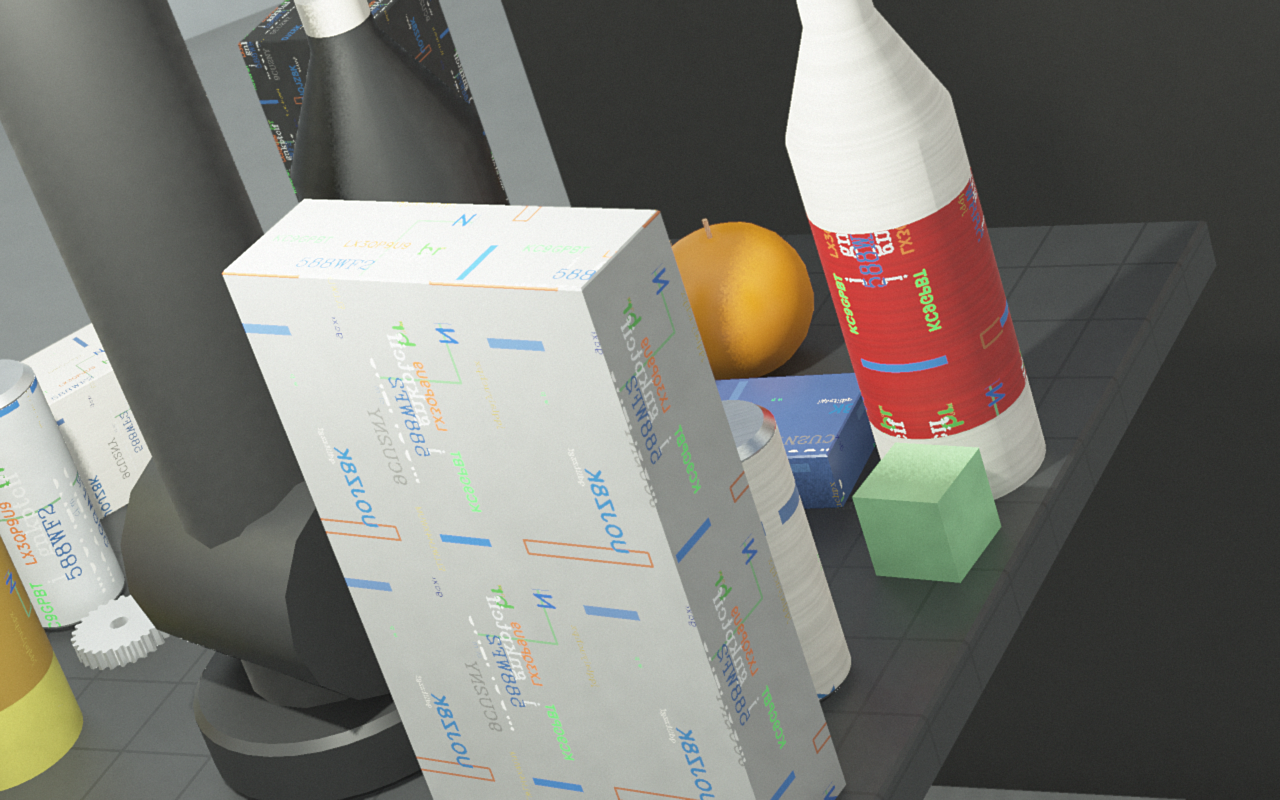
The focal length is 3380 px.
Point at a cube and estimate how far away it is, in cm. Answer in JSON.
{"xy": [927, 512], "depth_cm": 149.6}
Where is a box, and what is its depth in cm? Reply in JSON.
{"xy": [535, 500], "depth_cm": 131.7}
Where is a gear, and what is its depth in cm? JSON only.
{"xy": [115, 635], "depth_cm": 166.6}
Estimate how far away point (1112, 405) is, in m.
1.62
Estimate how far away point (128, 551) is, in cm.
151.8
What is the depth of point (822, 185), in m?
1.49
